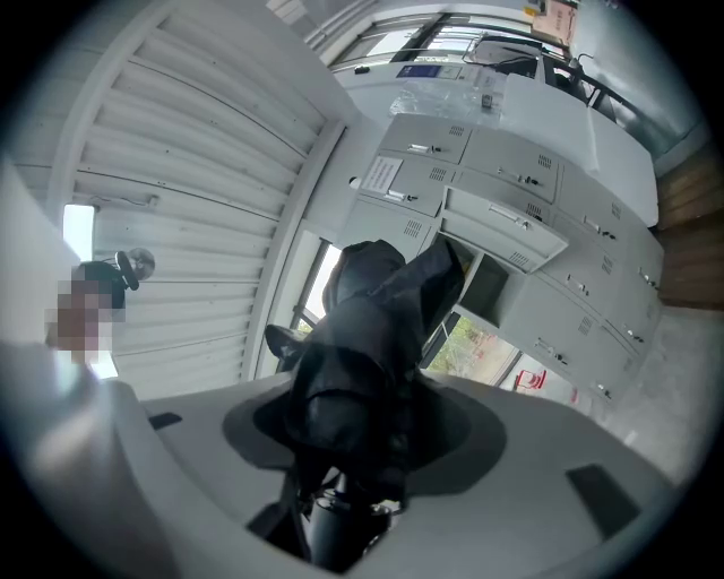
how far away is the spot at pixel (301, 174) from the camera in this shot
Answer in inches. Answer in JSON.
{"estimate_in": 59.5}
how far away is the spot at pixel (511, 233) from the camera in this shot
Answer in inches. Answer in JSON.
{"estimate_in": 17.0}
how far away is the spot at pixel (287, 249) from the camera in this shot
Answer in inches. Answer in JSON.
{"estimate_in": 67.0}
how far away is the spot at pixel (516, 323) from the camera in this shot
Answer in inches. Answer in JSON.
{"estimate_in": 20.8}
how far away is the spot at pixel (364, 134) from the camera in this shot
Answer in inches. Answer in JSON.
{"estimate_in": 52.5}
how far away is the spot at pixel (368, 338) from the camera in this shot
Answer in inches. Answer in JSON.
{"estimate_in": 3.6}
